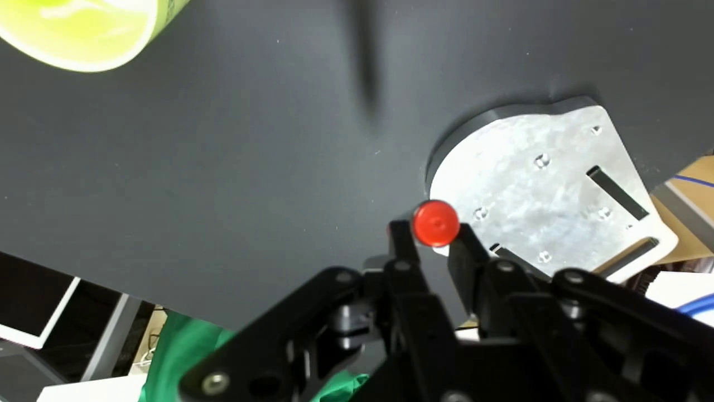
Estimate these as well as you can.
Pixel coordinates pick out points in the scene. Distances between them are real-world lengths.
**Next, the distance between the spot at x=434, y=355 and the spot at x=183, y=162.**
12.7 inches

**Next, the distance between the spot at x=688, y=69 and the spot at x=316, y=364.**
15.1 inches

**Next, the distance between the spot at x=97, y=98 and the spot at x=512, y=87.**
12.7 inches

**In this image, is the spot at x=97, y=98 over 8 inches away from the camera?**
yep

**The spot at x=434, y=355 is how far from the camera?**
3.2 inches

